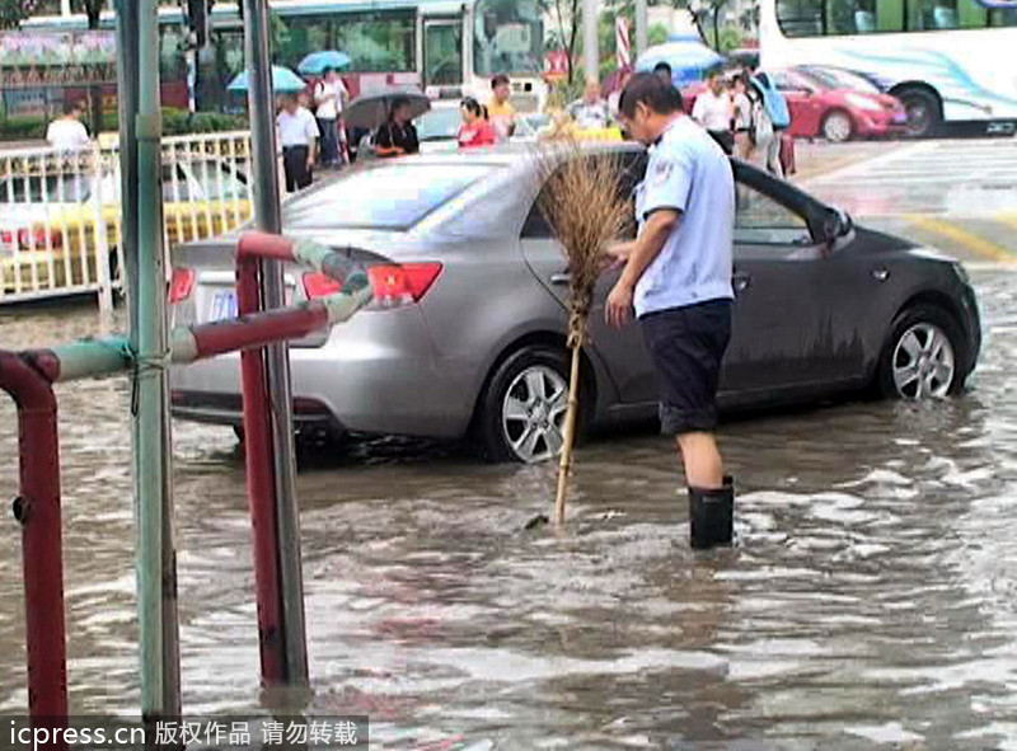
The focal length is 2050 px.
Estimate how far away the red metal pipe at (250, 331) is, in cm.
422.7
